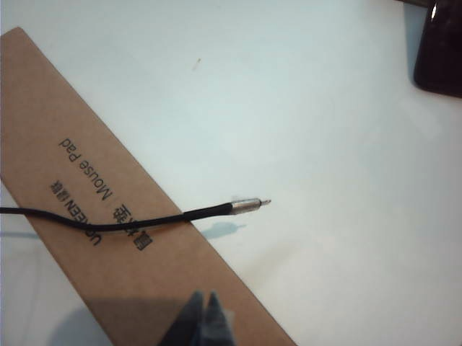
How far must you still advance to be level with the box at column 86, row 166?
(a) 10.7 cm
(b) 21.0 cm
(a)
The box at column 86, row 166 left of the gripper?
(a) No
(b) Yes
(b)
